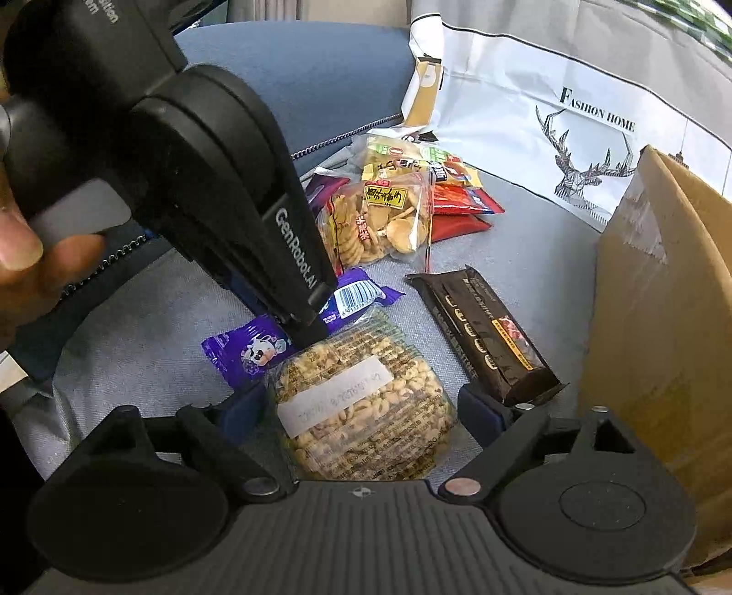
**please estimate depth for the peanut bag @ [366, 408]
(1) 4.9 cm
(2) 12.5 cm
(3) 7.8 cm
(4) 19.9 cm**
(2) 12.5 cm

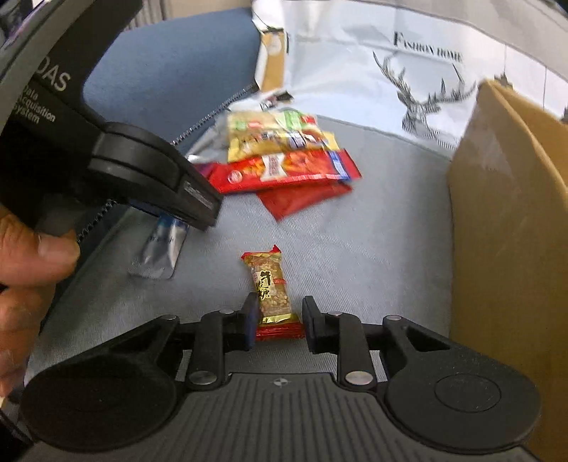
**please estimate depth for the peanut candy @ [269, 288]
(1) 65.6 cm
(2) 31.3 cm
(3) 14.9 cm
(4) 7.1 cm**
(3) 14.9 cm

